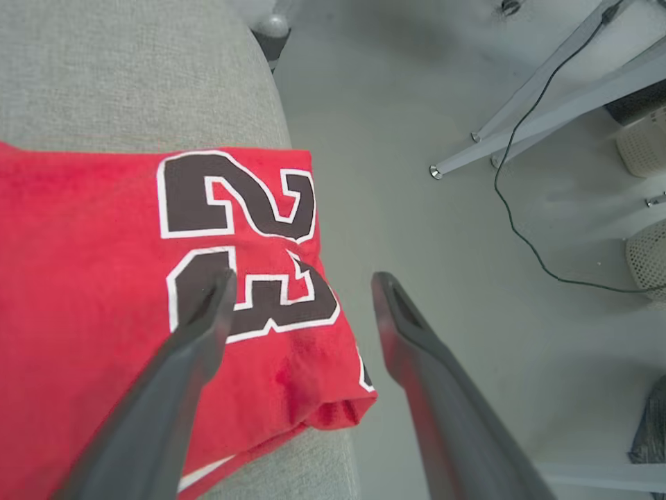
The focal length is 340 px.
What distance separates pixel (67, 84) from the floor at (402, 104)?
(A) 204 centimeters
(B) 104 centimeters
(C) 53 centimeters
(D) 27 centimeters
B
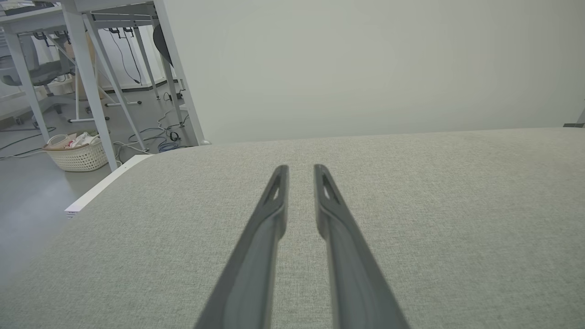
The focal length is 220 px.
What distance separates pixel (292, 298) from the white woven basket at (77, 152)?
(A) 150 centimeters
(B) 325 centimeters
A
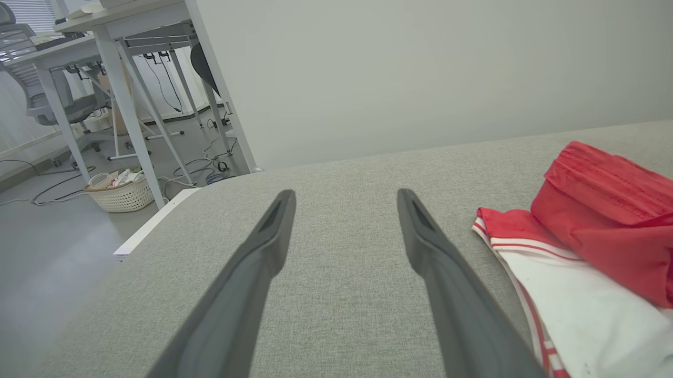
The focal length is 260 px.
What distance separates the garment at (593, 252) from the wicker basket at (121, 194)?
(A) 165 centimeters
(B) 455 centimeters
(C) 274 centimeters
A
